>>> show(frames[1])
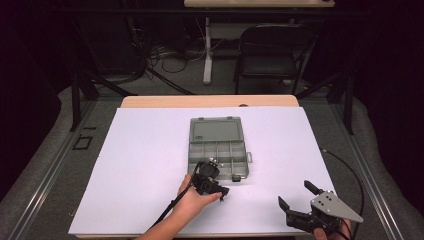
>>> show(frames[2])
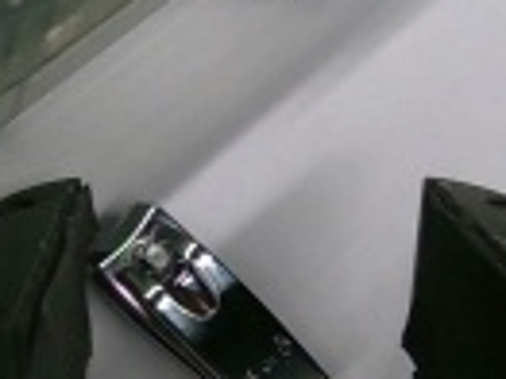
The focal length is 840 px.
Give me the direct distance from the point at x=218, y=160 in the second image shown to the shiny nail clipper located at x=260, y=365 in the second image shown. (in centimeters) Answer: 3.0cm
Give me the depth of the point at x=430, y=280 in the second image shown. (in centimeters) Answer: 9.7cm
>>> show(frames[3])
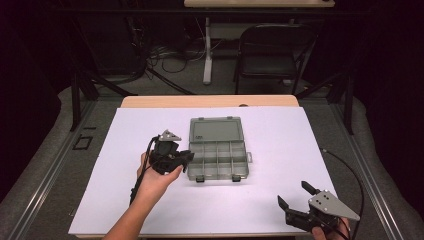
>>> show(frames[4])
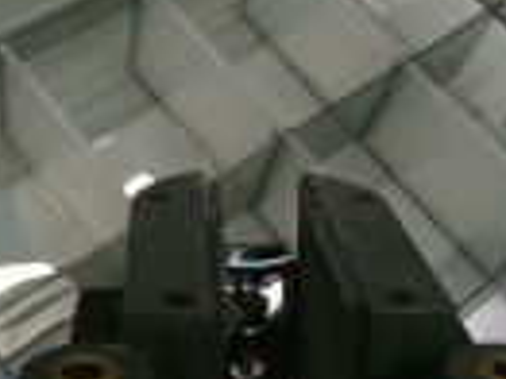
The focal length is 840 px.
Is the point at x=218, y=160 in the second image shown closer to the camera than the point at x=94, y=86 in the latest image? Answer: yes
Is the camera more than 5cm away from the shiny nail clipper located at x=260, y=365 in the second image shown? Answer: yes
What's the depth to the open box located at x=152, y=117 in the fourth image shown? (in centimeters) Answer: 27.0cm
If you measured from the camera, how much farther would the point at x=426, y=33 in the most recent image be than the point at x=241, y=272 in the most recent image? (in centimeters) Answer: 20.5cm
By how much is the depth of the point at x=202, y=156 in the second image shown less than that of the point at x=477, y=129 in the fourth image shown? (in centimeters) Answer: 12.6cm
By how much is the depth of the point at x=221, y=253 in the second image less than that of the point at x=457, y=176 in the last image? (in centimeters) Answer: 14.2cm
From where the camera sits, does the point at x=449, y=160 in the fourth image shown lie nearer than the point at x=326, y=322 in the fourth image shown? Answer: no
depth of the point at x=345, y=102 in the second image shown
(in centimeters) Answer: 12.7cm
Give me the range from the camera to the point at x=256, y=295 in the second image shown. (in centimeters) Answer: 11.6cm
